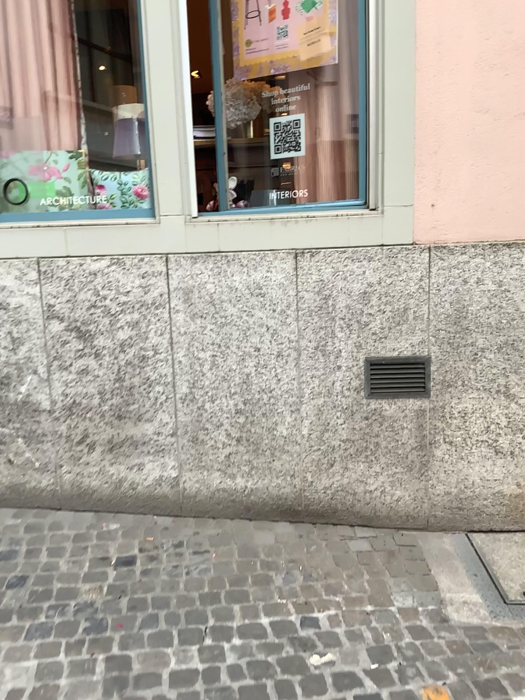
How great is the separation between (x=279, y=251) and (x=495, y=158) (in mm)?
1073

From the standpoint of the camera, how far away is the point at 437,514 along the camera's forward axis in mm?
2946

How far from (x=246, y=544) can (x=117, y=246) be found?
1.55 m

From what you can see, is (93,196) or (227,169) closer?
(93,196)

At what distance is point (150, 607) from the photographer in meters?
2.27

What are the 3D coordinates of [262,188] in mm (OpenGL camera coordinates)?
(2, 961, -3459)

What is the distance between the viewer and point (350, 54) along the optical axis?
3.07 metres

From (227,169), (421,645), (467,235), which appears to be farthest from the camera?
(227,169)

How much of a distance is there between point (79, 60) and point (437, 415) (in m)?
2.65

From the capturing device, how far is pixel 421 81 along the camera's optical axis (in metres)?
2.62

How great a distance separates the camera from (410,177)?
2700 millimetres

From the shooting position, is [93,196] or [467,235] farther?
[93,196]

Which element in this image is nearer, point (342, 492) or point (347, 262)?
point (347, 262)

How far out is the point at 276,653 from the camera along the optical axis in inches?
80.1

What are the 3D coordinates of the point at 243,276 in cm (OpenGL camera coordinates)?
(-9, 36, -280)

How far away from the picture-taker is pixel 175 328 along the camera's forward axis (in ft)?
9.37

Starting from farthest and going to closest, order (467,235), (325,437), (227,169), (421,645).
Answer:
(227,169), (325,437), (467,235), (421,645)

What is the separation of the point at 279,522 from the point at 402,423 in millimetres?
803

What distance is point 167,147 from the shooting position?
2.77m

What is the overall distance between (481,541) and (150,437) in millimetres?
1695

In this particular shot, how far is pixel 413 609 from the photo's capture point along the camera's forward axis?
2.29 m

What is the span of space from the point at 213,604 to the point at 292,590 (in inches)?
13.0

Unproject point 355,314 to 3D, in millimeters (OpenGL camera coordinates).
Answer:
(449, 171, -2802)
